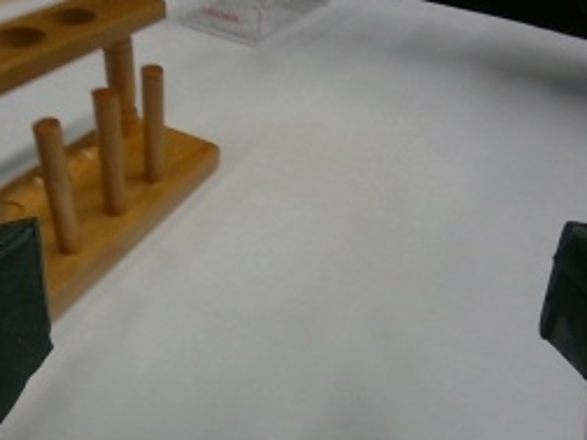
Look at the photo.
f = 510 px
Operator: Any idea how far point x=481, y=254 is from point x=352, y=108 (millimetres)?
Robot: Best guess: 147 millimetres.
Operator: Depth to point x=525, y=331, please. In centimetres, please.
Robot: I'd estimate 22.3 centimetres.
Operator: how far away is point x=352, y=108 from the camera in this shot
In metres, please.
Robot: Maybe 0.358 metres.
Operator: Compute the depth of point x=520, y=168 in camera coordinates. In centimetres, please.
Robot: Depth: 32.3 centimetres.
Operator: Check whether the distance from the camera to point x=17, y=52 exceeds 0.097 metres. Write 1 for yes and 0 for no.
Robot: 1
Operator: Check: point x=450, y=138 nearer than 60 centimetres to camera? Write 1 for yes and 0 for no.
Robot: 1
